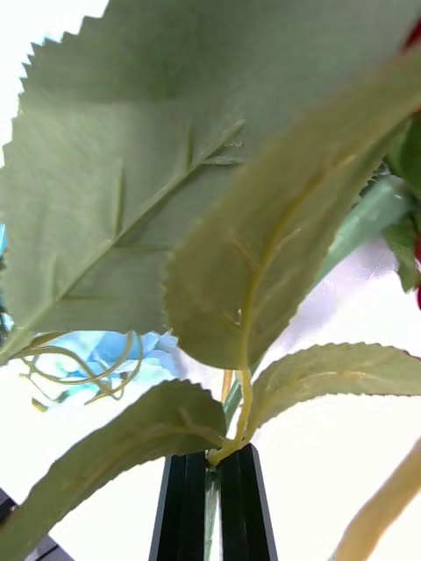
Could you tell me how far apart the spot at pixel <293, 533> and the spot at pixel <128, 487> really are? 100 mm.
Which is the far one, the spot at pixel <313, 516> or the spot at pixel <122, 536>? The spot at pixel <122, 536>.
The spot at pixel <128, 487> — depth? 209 mm.
Depth of the spot at pixel <43, 451> from the viewer? 239 mm.
What's the range from the camera to the spot at pixel <31, 19>? 155 mm.
What depth would a depth sensor at the camera report for the spot at pixel <293, 533>? 166 mm.
What's the range from the camera to the spot at pixel <101, 499>? 224 mm.
Give me the direct distance from the spot at pixel <31, 19> to the spot at pixel <101, 499>. 271 mm.
